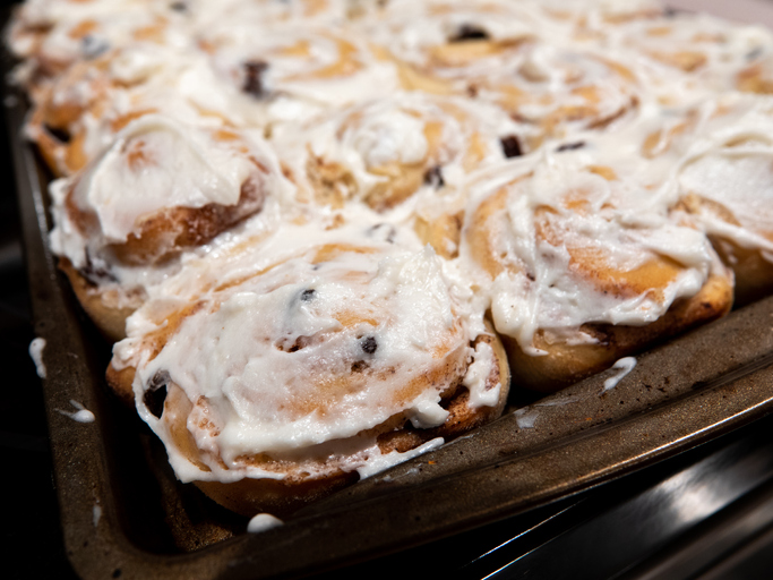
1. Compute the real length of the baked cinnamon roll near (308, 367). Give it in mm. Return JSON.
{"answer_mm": 85}
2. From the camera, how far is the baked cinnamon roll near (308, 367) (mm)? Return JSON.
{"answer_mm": 166}
